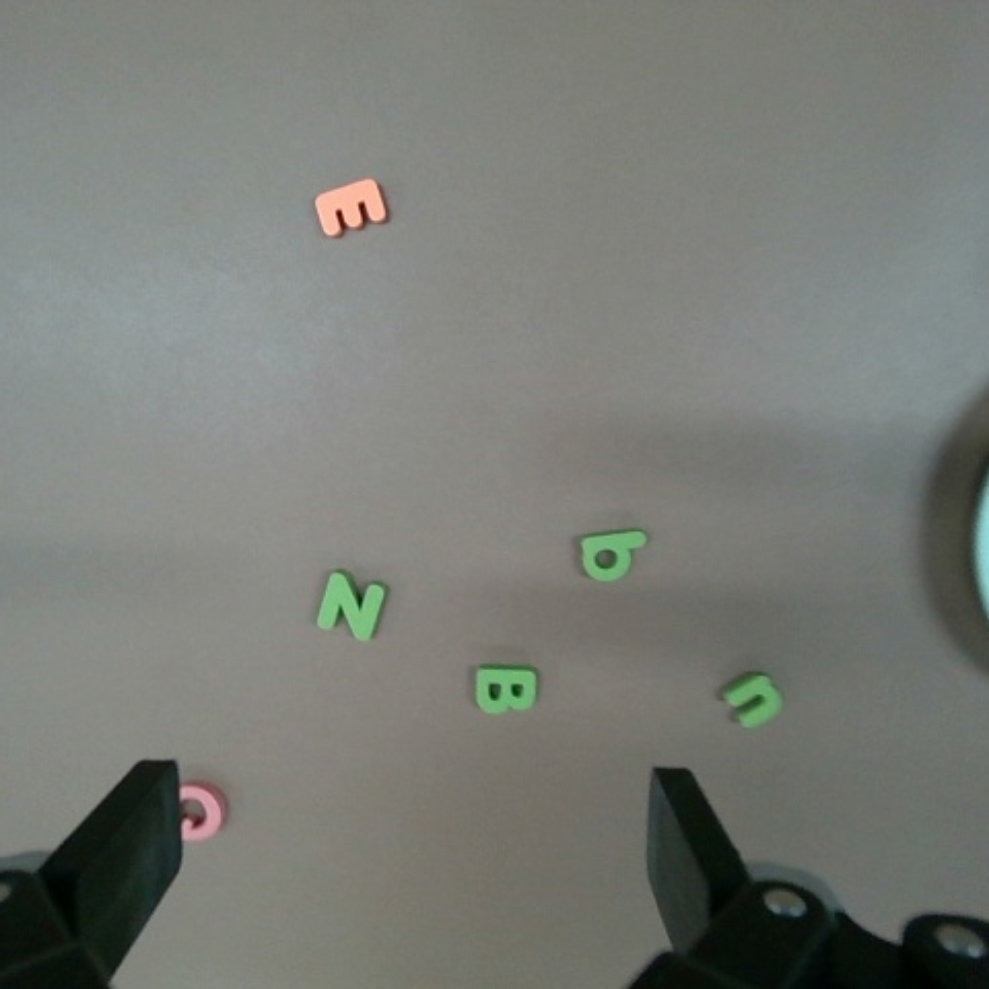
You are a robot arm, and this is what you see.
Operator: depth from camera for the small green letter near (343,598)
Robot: 418 millimeters
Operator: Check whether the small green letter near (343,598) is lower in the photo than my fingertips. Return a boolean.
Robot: false
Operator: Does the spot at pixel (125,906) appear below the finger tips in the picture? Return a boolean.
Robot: true
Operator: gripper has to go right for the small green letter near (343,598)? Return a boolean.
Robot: false
